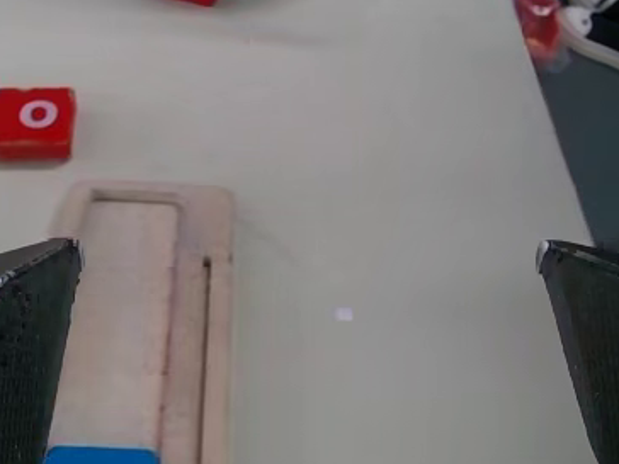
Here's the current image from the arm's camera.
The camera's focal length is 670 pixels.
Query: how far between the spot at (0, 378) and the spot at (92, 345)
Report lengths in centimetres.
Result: 13.0 centimetres
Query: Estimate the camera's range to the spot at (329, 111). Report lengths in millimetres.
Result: 278 millimetres
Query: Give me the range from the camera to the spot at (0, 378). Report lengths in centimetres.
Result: 7.1 centimetres
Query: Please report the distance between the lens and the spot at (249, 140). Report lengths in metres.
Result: 0.262 metres
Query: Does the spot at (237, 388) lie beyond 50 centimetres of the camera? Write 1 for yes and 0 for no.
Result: 0
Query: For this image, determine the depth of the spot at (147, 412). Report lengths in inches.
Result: 7.4 inches
